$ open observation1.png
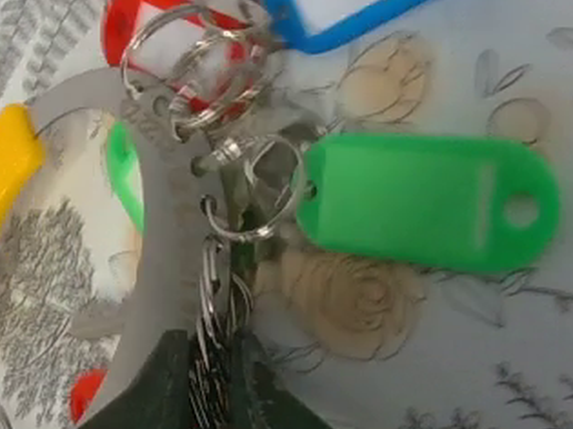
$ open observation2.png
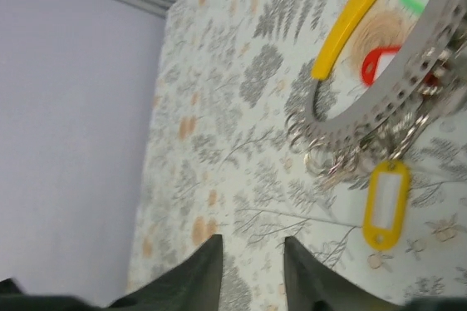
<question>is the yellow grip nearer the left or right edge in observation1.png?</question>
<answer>left</answer>
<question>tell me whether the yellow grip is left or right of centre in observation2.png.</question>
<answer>right</answer>
